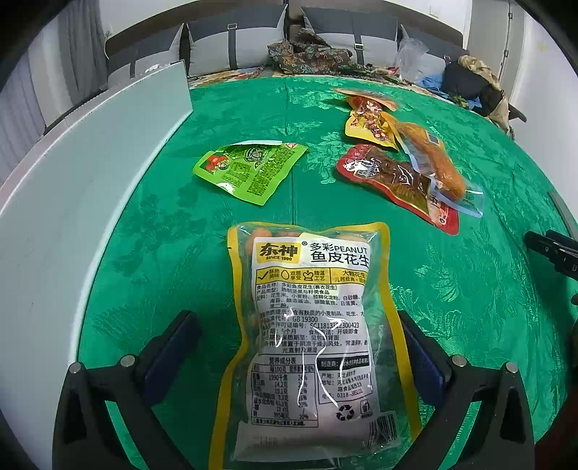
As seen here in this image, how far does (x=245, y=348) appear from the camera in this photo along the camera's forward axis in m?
0.10

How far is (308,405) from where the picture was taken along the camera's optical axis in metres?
0.07

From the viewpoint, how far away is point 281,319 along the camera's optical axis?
8.9 centimetres

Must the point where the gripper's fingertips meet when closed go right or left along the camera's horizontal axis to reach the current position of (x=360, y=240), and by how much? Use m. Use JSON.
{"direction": "right", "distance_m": 0.038}

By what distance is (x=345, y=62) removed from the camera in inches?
27.57

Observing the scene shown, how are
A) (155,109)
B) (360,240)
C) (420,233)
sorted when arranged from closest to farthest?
(360,240) → (420,233) → (155,109)

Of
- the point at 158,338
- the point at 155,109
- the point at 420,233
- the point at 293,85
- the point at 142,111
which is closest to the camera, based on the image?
the point at 158,338

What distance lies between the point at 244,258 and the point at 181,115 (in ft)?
0.98

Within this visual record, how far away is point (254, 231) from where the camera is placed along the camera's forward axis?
0.400 ft

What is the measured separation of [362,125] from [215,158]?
0.17m

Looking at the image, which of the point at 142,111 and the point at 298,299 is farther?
the point at 142,111

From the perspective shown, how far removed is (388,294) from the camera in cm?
10.5

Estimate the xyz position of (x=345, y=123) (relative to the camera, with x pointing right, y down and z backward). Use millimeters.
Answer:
(71, -165, -257)

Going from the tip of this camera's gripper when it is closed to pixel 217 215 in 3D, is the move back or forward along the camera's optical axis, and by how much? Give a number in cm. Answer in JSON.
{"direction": "forward", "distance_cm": 3.0}

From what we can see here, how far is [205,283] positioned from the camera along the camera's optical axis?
0.13m

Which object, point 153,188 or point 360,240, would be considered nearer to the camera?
point 360,240

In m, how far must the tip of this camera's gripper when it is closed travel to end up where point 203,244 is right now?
0.07

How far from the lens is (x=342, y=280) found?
0.10 m

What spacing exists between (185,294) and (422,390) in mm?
135

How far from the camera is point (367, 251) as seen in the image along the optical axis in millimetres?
116

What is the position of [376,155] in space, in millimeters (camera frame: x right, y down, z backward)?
(80, -88, -188)

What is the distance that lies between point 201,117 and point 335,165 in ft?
0.79

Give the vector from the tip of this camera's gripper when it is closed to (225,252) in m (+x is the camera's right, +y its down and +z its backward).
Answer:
(-0.043, -0.032, -0.010)

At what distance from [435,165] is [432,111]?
1.085 ft

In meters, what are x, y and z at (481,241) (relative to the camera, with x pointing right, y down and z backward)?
(0.169, -0.005, -0.145)

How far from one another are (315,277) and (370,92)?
0.36m

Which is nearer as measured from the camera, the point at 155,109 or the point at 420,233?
the point at 420,233
